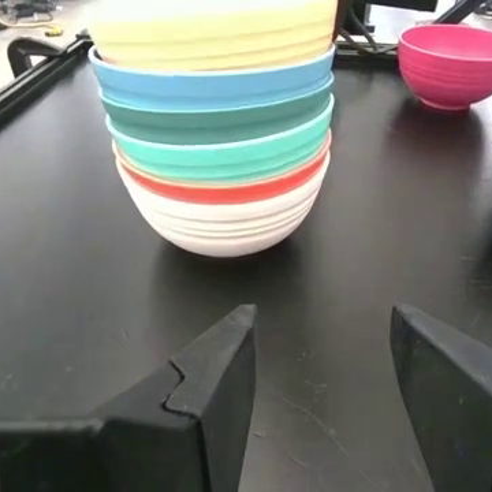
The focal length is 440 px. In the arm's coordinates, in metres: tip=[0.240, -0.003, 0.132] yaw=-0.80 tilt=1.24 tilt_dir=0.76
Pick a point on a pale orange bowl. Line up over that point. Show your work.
Pale orange bowl: at (215, 28)
Spot straight below the gripper: below the picture
Error right in the picture ≈ -0.045 m
Error up in the picture ≈ 0.149 m
Picture right, in the arm's axes = (cos(yaw), sin(yaw)) = (cos(-0.80), sin(-0.80)) = (0.697, -0.717)
Picture up, in the arm's axes = (-sin(yaw), cos(yaw)) = (0.717, 0.697)
Move = error right * picture right + error up * picture up = -0.045 * (0.697, -0.717) + 0.149 * (0.717, 0.697) = (0.075, 0.136) m
Target = tip + move = (0.240, -0.003) + (0.075, 0.136) = (0.315, 0.133) m
Length of the move = sqrt(0.075^2 + 0.136^2) = 0.155 m
Lined up to begin with (within 0.02 m)? 0.155 >= 0.02, so no
